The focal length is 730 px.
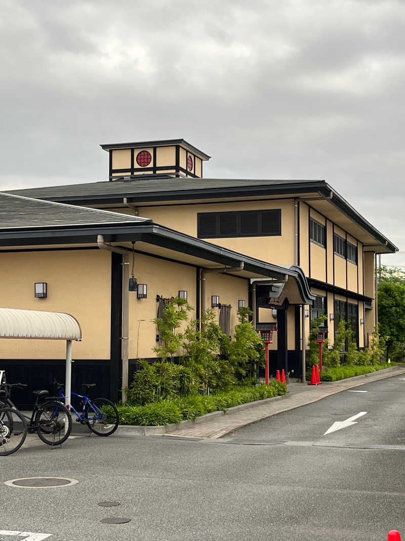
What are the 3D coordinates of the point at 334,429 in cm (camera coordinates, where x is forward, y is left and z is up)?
(1508, -274, -329)

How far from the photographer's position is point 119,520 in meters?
7.24

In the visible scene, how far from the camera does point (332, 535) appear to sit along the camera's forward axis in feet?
22.4

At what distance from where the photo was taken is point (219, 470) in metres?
10.1

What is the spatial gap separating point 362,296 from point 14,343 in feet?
101

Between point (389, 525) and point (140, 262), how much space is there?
9801 mm

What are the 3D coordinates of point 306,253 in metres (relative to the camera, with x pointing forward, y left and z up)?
(30.23, -4.31, 0.72)

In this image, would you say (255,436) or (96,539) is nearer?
(96,539)

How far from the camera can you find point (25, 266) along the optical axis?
615 inches

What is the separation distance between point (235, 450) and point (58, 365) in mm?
4900

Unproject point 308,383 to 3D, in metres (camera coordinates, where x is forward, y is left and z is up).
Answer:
(28.48, -4.14, -4.40)

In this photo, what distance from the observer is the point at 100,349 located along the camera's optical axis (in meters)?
15.1

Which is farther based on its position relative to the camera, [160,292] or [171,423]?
[160,292]

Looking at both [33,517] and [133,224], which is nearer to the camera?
[33,517]

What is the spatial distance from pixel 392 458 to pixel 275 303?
12.4 metres

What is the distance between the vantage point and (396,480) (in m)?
9.52

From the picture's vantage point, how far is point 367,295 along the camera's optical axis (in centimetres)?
4941

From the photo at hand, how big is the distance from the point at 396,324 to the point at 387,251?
7.14 m

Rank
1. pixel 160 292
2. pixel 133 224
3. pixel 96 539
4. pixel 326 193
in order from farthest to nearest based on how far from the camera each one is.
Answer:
1. pixel 326 193
2. pixel 160 292
3. pixel 133 224
4. pixel 96 539

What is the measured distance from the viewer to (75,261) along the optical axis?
50.2ft

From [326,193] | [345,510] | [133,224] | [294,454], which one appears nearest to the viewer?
[345,510]

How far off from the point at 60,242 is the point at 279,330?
1499 centimetres

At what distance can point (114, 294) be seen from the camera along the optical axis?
1499 cm
